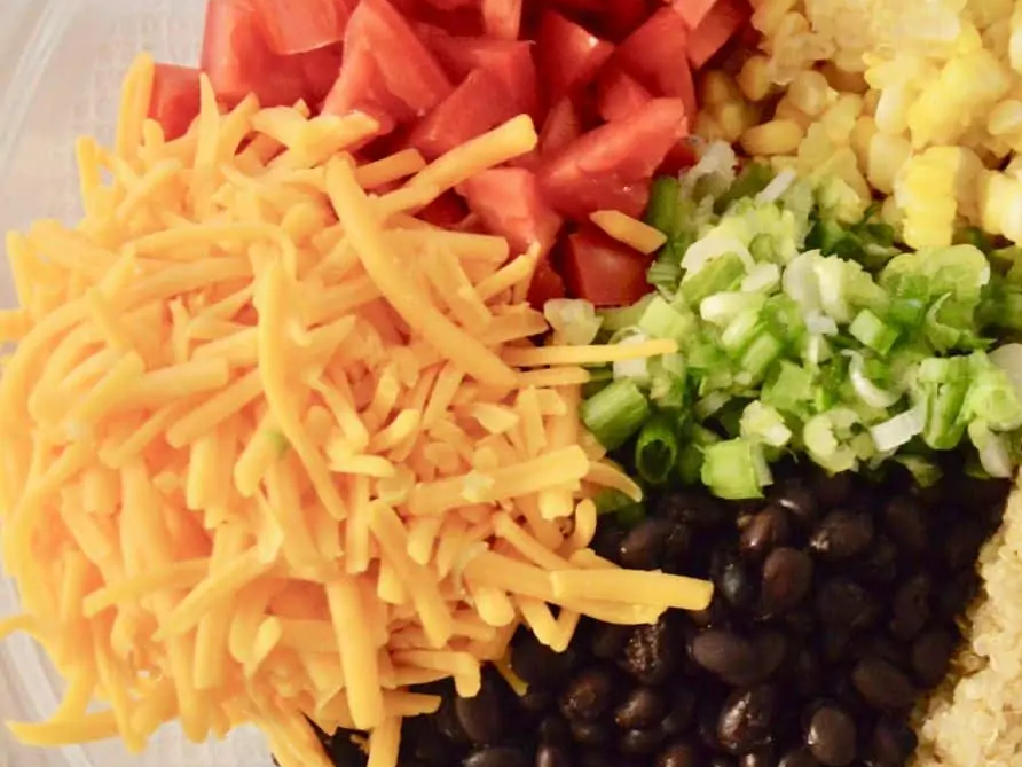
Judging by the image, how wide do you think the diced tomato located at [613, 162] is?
14mm
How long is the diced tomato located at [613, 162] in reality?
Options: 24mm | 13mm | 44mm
24mm
